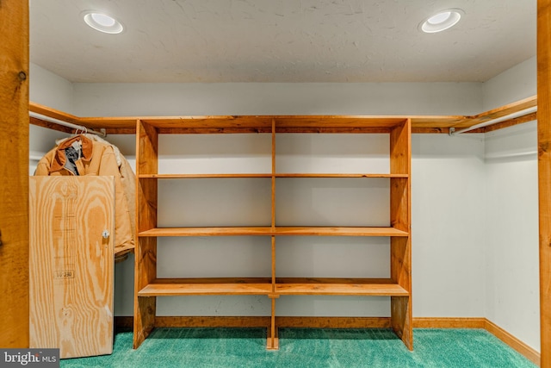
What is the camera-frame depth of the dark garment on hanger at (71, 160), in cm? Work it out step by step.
Opposite edges: (72, 146), (72, 173)
Real size parallel to the image plane ~ 21.3 cm
Size in the image = 173 - 146 = 27 px
Focal length ~ 280 px
Distance from the camera = focal length * real size / size in the image = 280 * 21.3 / 27 = 220.9 cm
